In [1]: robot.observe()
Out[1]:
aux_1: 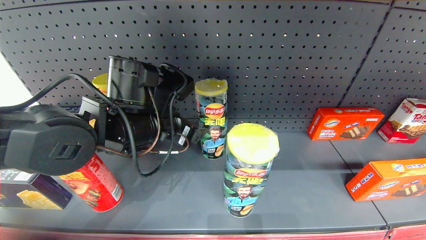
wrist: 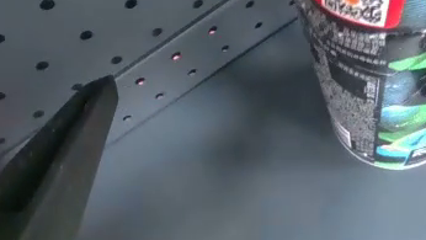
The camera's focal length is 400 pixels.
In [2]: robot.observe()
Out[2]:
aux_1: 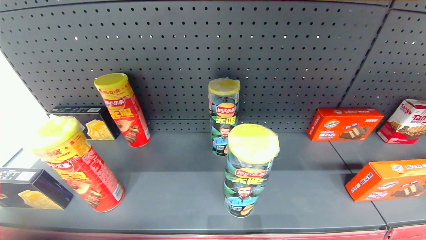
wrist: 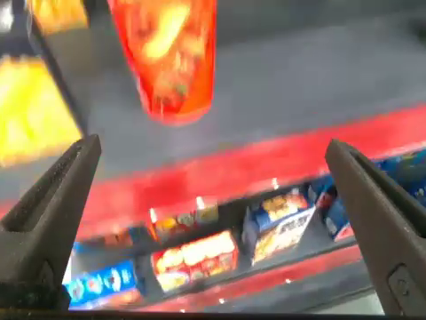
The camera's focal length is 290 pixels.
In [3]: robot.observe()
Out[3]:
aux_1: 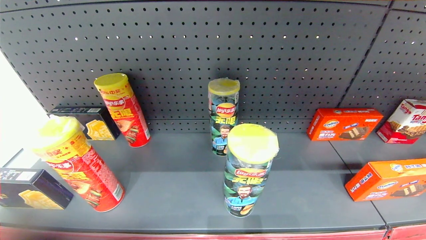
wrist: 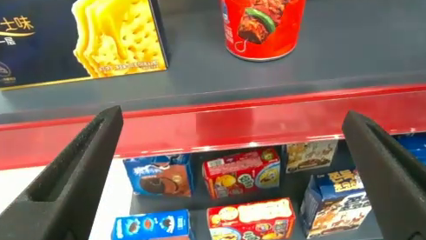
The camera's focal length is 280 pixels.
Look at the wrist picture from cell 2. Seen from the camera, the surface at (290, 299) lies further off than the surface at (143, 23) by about 0.418 m.
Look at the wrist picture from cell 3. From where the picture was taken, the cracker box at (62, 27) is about 0.225 m away.
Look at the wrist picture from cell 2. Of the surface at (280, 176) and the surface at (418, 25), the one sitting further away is the surface at (418, 25).
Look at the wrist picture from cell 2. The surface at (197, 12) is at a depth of 0.185 m.
